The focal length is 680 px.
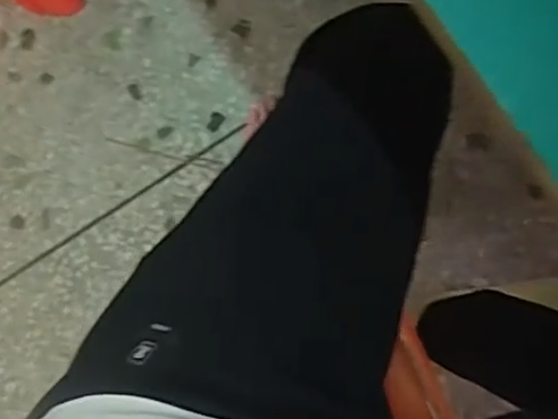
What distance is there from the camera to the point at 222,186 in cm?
49.5

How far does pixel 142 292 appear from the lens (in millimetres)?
457

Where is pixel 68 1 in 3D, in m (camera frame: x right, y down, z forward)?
(-0.326, -0.322, 1.017)

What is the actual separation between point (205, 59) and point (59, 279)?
1.340 feet

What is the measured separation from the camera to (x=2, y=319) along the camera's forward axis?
1028mm

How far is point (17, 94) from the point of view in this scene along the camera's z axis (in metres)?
1.04

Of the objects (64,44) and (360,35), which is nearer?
(360,35)

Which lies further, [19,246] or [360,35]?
[19,246]

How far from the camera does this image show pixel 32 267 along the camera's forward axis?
103.2cm

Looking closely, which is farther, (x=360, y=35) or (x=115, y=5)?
(x=115, y=5)

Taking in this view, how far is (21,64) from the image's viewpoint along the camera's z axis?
104.6cm

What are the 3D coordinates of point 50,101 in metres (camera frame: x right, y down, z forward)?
(-0.361, -0.170, 1.041)

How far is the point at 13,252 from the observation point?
40.62 inches

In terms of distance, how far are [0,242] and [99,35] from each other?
1.178 ft

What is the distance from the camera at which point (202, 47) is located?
103.6 cm

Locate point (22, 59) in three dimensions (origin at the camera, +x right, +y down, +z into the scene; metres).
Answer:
(-0.410, -0.239, 1.047)

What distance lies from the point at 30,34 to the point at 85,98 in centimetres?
14.0

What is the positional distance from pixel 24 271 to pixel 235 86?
433 millimetres

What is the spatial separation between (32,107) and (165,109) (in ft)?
0.70

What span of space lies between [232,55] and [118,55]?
17.9 centimetres

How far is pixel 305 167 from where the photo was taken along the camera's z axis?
0.48m
